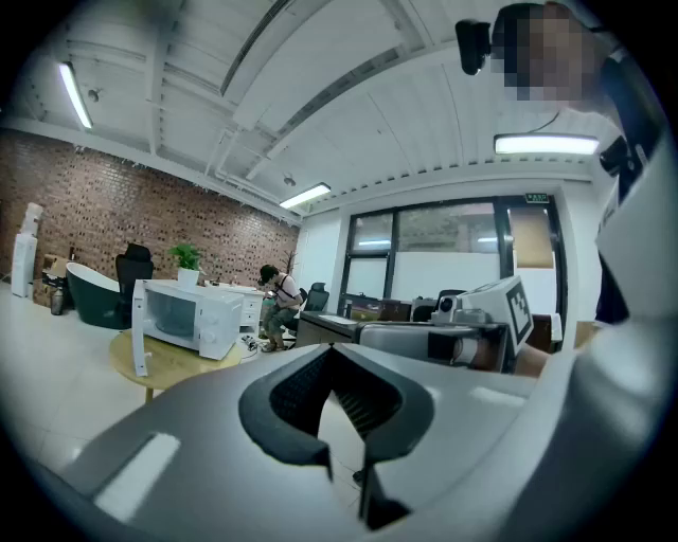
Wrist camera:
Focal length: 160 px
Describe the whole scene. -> This is a fisheye view of a bright, office-like room with a brick-patterned wall, large windows and long ceiling lights. A white microwave with its door open stands on a round wooden table, with a green potted plant behind it and a person bent over near a desk further back. Dark gripper jaws are in the foreground, and another person with a blurred face is close by on the right.
Determine the additional camera distance of the point at [245, 201] over the point at [238, 183]. Answer in centimetres. -> The additional distance from the camera to the point at [245, 201], beyond the point at [238, 183], is 41 centimetres.
What's the spatial distance between the point at [479, 203] and the point at [459, 166], in centimetres? -> Taking depth into account, the point at [479, 203] and the point at [459, 166] are 64 centimetres apart.
Estimate the distance that separates the microwave at [195, 315] and the point at [242, 165]. Answer in centimetres. -> Measured in 3D, the distance from the microwave at [195, 315] to the point at [242, 165] is 291 centimetres.
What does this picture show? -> It shows a wide-angle view from a gripper in an office-like room, with an open microwave on a round table and two people in view.
The microwave at [195, 315] or the point at [477, 236], farther from camera? -> Between the microwave at [195, 315] and the point at [477, 236], the greater distance from the camera belongs to the point at [477, 236].
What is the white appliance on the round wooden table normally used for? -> Heating food
